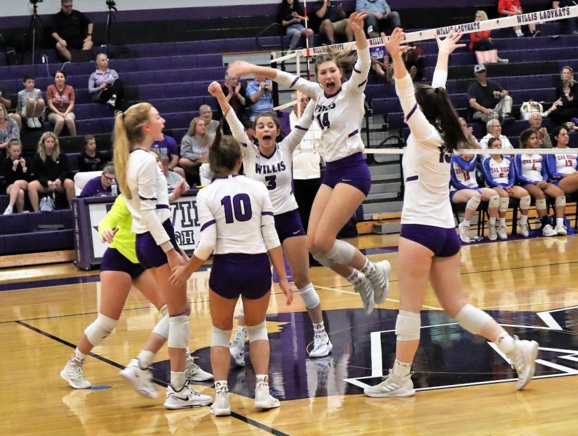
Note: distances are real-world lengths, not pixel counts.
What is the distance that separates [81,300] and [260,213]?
16.1 ft

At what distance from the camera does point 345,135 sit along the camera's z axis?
5.76 metres

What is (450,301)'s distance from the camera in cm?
460

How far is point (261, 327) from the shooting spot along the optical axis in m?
4.52

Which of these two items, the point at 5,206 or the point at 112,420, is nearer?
the point at 112,420

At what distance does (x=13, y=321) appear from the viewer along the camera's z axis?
7785 millimetres

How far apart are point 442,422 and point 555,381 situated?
969 millimetres

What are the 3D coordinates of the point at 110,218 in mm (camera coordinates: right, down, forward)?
(-1086, 6, 5074)

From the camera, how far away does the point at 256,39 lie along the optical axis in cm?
1598

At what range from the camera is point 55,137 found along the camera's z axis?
1227cm

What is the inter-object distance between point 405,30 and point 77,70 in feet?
21.9

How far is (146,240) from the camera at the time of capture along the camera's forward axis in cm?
460

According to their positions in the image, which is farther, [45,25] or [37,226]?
[45,25]

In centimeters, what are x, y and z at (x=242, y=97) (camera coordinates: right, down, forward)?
(-77, -200, 1387)

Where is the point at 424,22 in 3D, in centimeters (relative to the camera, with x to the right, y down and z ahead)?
(295, -423, 1812)

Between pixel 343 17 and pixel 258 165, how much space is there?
1146 cm

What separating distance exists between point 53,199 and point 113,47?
447 centimetres

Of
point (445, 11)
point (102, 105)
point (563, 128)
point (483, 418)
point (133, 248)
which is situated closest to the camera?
point (483, 418)

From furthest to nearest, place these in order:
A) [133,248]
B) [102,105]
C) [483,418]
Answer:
[102,105]
[133,248]
[483,418]

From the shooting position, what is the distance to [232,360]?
5574 mm

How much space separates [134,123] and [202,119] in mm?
8298

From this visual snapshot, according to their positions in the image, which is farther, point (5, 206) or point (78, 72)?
point (78, 72)

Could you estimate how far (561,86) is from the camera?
1423 centimetres
